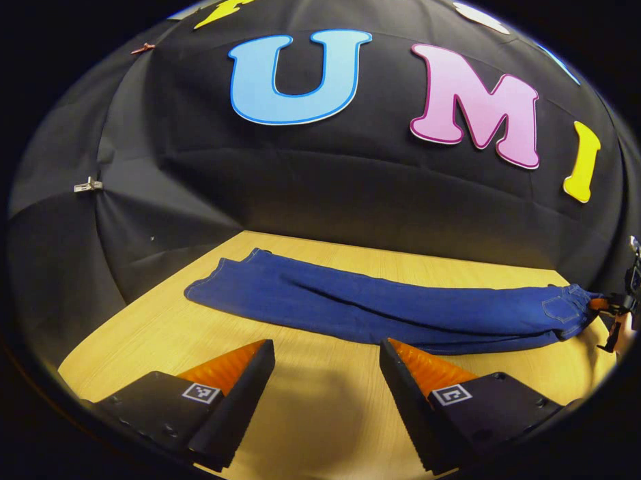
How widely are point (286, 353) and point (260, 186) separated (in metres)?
0.433

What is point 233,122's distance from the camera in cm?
42.2

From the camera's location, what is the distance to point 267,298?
1.233ft

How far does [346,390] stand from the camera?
0.713ft

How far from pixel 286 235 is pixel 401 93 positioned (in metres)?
0.506

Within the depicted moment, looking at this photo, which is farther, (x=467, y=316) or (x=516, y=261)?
(x=516, y=261)

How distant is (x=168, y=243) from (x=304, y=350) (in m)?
0.598

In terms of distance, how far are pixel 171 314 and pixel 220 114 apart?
1.682 feet

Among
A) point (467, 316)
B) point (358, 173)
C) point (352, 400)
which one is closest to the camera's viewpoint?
point (352, 400)

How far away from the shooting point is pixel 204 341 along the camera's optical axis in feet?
0.888

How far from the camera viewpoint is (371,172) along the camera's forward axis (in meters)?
0.441

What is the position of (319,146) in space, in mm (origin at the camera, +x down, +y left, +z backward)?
(-227, 5, -426)

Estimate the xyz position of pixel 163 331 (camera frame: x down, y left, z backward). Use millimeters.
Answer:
(172, 270, -269)

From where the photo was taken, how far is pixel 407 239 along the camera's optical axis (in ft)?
1.766

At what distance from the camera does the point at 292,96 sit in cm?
36.5

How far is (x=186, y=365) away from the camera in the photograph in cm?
22.1

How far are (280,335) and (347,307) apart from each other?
0.130 m

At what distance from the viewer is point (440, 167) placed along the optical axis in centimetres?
39.4

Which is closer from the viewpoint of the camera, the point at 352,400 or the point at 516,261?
the point at 352,400

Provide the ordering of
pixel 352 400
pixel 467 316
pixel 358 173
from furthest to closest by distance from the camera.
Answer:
1. pixel 358 173
2. pixel 467 316
3. pixel 352 400

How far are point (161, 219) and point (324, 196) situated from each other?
0.511m

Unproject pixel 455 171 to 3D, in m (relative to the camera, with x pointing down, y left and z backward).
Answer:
(-0.173, -0.292, -0.389)
